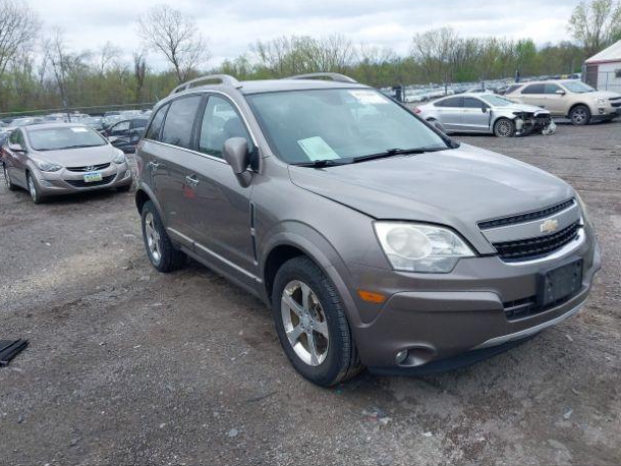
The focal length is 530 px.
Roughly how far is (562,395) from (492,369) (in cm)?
42

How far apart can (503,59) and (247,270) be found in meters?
75.8

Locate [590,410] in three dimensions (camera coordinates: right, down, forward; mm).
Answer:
(1522, 964, 2866)

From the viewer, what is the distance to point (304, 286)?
121 inches

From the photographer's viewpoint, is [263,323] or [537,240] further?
[263,323]

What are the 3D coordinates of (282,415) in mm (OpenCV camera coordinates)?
(-159, 1039, 3008)

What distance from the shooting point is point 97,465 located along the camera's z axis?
270 cm

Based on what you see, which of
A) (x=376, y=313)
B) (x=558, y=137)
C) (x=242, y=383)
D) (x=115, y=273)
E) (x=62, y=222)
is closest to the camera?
(x=376, y=313)

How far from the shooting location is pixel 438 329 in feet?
8.44

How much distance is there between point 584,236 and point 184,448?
254cm

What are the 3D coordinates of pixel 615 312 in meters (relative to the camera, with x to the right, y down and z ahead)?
(2.30, 0.60, 3.98)

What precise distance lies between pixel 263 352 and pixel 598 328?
7.79 ft

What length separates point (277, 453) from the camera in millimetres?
2711

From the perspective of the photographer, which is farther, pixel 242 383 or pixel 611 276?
pixel 611 276

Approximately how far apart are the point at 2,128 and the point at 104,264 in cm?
2279

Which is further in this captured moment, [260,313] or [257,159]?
[260,313]

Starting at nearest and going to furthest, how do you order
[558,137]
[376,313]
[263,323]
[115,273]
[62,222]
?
[376,313] < [263,323] < [115,273] < [62,222] < [558,137]

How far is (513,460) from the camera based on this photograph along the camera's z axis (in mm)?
2547

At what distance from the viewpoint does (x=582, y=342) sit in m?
3.55

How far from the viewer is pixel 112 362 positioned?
3.74m

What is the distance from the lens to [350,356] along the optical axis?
2.88m

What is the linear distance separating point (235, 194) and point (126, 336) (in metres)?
1.49

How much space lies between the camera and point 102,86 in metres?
40.4
